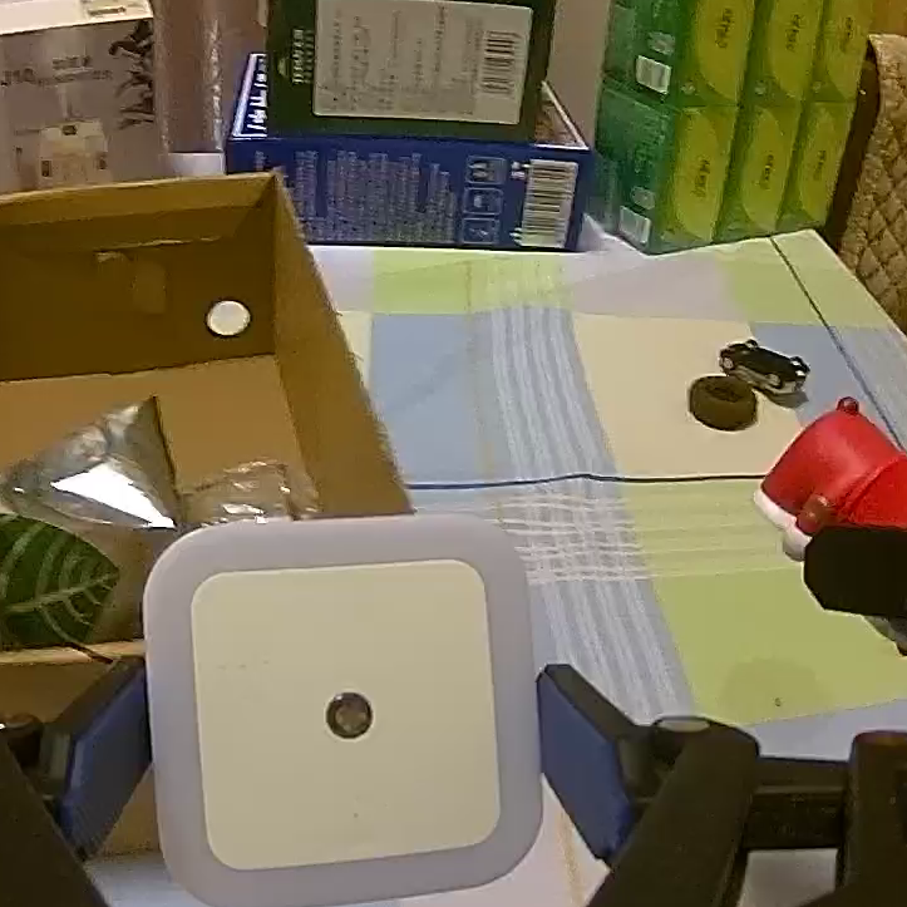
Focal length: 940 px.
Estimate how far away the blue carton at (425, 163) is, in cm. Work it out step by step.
Real span ≈ 28.2 cm
Edge pixels: (226, 142), (593, 181)
Span in the image = √((593 − 226)² + (181 − 142)²) = 369 px
Depth = focal length × real span / span in the image = 940 × 28.2 / 369 = 71.8 cm
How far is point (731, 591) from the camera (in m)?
0.464
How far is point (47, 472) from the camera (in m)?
0.381
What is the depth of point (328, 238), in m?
0.717
